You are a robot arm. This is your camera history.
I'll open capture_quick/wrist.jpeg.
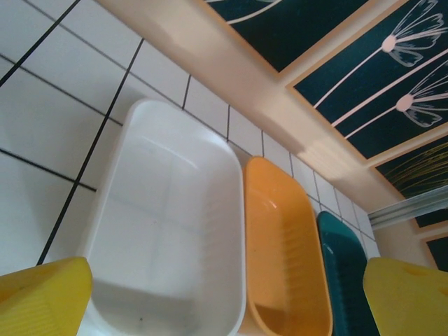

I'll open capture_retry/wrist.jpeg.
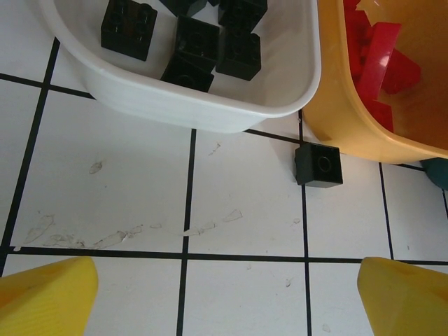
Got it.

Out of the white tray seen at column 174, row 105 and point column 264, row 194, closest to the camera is the white tray seen at column 174, row 105.
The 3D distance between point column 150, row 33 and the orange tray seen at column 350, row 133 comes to 0.166 m.
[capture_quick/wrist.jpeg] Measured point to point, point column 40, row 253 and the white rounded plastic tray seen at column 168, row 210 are 0.139 m apart.
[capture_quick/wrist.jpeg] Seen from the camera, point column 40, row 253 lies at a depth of 0.229 m.
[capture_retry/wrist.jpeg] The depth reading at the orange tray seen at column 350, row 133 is 0.216 m.
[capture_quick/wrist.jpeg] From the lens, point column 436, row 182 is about 0.757 m away.
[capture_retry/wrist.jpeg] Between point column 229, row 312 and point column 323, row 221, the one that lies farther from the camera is point column 323, row 221.
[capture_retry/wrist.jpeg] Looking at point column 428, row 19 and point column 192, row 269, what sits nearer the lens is point column 192, row 269.
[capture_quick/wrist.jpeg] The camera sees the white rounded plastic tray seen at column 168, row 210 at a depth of 0.336 m.
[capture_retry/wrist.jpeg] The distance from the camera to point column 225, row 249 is 0.195 m.
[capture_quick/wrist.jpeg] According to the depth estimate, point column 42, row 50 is 0.316 m from the camera.
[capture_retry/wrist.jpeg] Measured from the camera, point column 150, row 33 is 0.190 m away.
